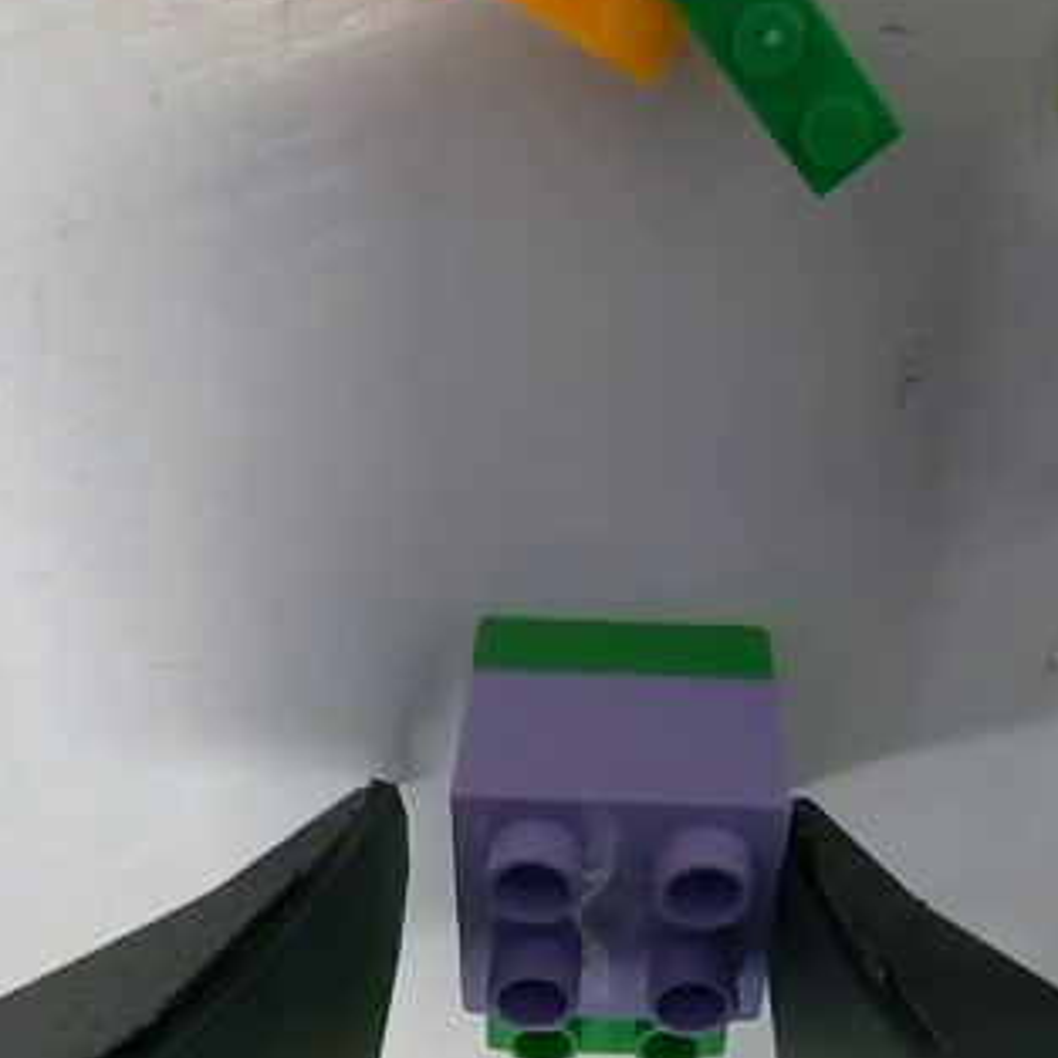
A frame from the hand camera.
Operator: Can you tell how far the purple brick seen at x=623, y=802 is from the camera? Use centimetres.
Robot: 12.4 centimetres
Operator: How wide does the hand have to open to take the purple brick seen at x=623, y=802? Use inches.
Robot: 1.2 inches
